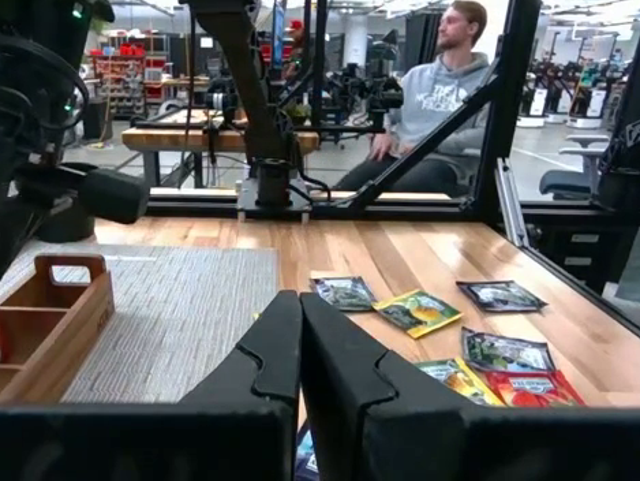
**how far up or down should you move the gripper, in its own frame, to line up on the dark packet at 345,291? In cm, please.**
Move 17.9 centimetres down.

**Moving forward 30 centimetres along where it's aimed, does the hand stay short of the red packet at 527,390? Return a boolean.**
false

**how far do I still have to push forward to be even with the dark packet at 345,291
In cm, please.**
About 36.8 centimetres.

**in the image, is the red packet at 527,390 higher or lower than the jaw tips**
In the image, the red packet at 527,390 appears lower than the jaw tips.

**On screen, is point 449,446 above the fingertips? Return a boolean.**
False.

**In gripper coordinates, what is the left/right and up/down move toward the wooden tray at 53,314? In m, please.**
You'd move 0.189 metres left and 0.132 metres down.

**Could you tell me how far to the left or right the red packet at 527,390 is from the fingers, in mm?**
Maybe 201 millimetres right.

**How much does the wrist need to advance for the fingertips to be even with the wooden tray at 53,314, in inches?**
Estimated 9.0 inches.

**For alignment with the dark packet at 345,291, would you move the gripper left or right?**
Right, I think.

